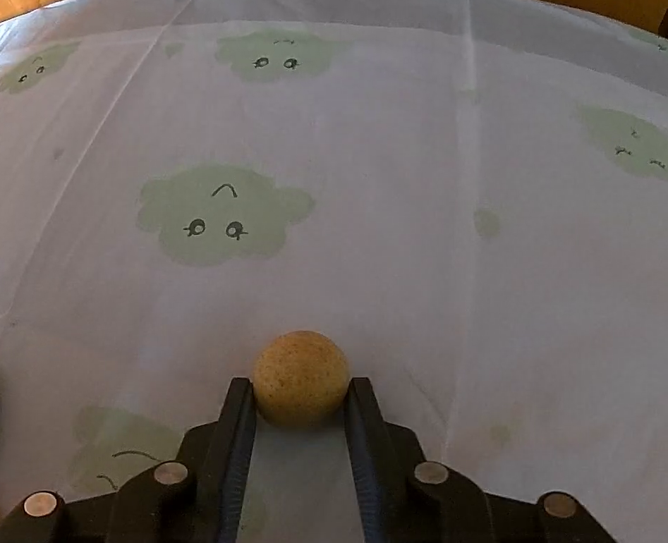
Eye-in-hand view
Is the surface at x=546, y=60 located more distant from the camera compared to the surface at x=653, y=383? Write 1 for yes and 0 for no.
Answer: 1
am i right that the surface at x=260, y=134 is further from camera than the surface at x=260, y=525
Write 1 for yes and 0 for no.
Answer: 1
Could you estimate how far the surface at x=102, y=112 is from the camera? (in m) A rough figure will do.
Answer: 0.18 metres
